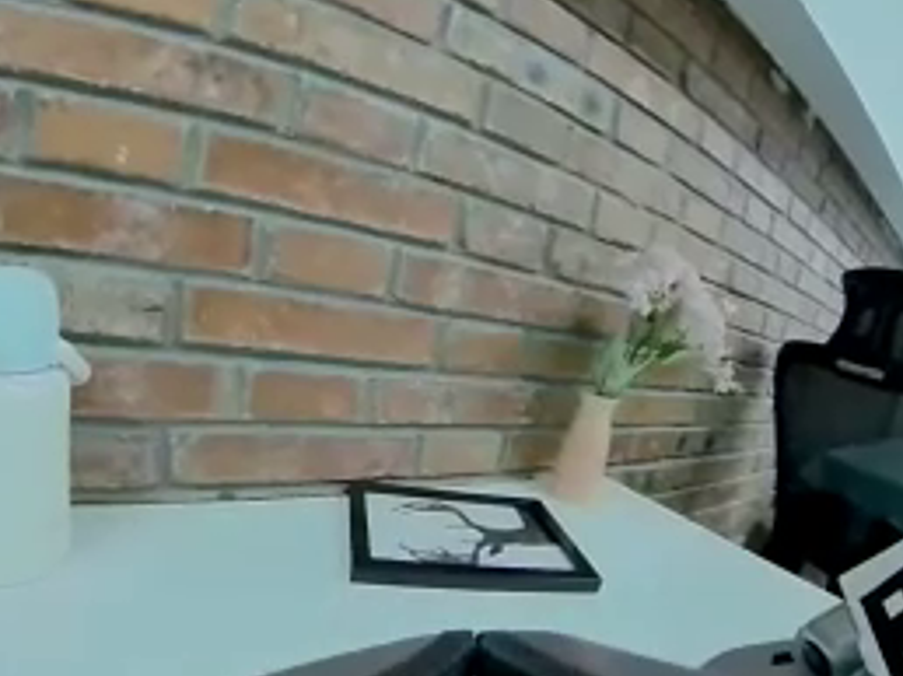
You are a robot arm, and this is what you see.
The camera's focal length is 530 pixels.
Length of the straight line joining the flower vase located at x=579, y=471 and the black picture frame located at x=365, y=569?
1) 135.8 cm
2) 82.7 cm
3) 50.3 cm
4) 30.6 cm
4
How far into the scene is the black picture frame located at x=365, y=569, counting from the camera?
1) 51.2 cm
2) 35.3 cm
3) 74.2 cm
2
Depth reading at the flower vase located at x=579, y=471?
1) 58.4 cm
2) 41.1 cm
1
